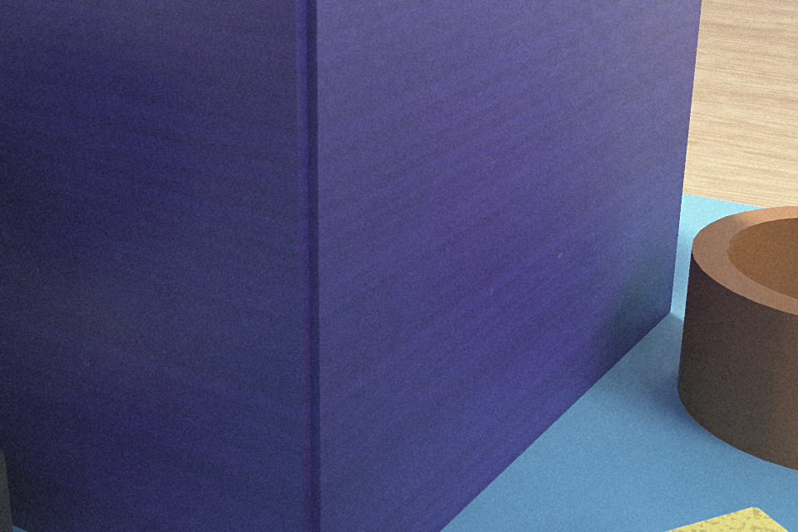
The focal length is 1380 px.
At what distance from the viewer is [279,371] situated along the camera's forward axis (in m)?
0.297

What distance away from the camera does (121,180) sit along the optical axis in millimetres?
304

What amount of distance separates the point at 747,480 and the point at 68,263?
0.659ft

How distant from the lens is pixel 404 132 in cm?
30.5

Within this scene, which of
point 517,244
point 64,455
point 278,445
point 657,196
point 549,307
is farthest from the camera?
point 657,196

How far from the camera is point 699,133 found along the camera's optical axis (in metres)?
3.088

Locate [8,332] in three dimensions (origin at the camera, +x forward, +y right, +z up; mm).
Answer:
(342, -97, -17)

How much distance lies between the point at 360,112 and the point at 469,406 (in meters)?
0.109

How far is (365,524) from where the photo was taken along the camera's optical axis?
0.330 metres

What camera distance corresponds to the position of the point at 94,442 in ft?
1.110

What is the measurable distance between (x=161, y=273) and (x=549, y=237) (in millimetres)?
126

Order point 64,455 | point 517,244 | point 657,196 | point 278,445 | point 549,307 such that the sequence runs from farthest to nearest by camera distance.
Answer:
point 657,196, point 549,307, point 517,244, point 64,455, point 278,445

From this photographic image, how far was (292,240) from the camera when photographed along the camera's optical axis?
0.930 ft

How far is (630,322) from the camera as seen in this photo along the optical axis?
0.464 meters

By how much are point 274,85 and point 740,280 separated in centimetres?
18.7

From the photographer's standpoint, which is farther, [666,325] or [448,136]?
[666,325]

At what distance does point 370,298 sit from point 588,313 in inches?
5.38

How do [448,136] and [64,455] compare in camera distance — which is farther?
[64,455]

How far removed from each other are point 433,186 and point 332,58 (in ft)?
0.188

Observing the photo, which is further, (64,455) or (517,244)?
(517,244)

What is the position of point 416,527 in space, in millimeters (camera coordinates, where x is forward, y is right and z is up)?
(354, 4, -67)

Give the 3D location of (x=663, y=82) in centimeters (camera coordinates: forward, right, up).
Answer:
(44.1, 8.5, 5.9)

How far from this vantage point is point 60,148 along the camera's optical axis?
0.311 m
